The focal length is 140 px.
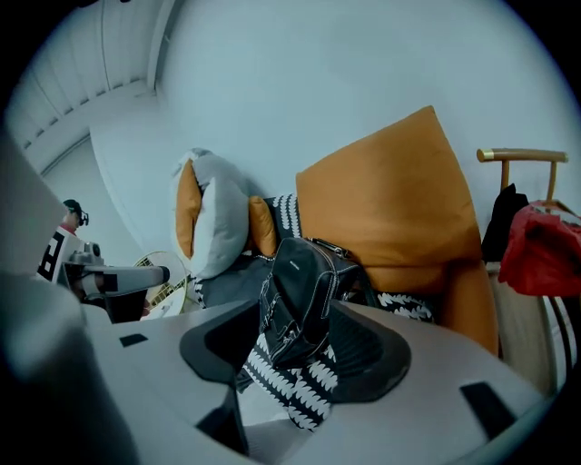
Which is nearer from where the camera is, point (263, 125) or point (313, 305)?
point (313, 305)

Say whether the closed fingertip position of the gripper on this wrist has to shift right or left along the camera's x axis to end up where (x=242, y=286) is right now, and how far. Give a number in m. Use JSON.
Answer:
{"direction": "left", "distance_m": 0.230}

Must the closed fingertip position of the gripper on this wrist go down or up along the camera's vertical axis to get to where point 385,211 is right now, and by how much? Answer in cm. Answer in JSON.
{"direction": "up", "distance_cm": 10.4}

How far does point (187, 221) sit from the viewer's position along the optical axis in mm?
569

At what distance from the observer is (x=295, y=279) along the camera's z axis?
0.32m

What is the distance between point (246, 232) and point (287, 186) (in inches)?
12.58

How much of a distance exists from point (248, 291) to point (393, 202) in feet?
2.09

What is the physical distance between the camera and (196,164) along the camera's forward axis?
0.57 metres

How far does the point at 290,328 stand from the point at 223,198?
1.798 feet

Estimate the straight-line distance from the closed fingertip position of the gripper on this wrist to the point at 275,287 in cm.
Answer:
28.5

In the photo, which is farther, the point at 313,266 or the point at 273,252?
the point at 273,252

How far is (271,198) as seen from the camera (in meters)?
0.80

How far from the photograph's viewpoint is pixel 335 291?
0.24 meters

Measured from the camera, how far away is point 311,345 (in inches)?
9.78

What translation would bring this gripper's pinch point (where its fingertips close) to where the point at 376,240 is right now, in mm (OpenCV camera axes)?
(211, -36, 191)

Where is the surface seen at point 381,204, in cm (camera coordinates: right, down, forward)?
(21.4, -6.6, 28.6)

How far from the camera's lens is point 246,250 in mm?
823

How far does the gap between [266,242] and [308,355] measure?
0.58 meters

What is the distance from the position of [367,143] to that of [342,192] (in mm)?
157

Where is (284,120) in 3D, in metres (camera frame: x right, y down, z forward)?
(-0.026, -0.466, 0.475)

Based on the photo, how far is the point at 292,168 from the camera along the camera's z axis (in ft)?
1.97

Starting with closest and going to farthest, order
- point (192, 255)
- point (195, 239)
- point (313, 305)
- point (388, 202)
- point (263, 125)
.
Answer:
point (313, 305) → point (388, 202) → point (263, 125) → point (195, 239) → point (192, 255)

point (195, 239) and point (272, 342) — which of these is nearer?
point (272, 342)

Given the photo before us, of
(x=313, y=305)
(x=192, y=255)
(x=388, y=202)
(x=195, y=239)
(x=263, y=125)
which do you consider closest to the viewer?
(x=313, y=305)

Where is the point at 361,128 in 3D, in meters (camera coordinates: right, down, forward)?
(0.223, -0.329, 0.343)

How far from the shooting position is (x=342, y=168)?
1.179 ft

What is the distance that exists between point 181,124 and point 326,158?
1.70m
